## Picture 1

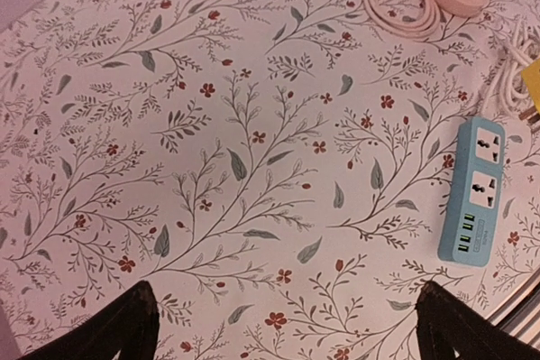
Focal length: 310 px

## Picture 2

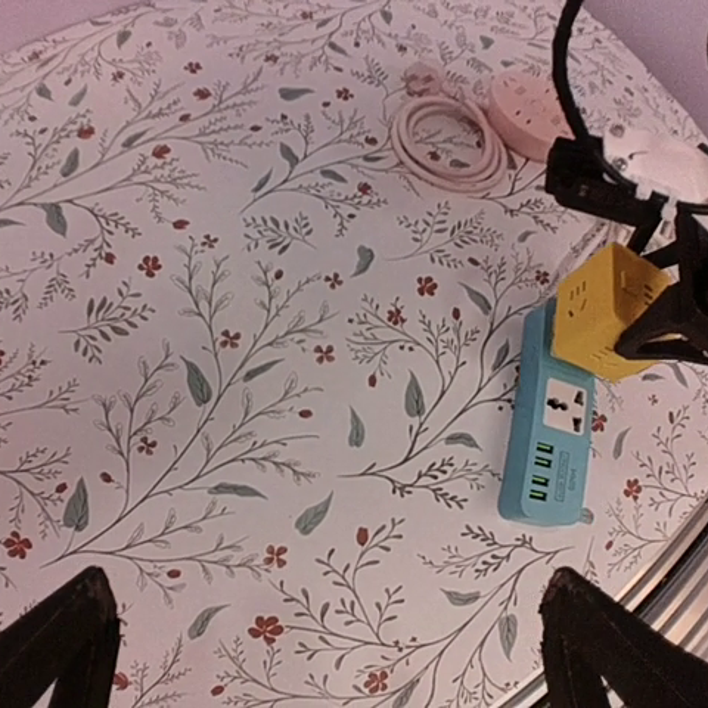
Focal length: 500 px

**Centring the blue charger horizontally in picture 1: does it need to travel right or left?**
Left

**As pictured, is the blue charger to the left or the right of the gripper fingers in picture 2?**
Right

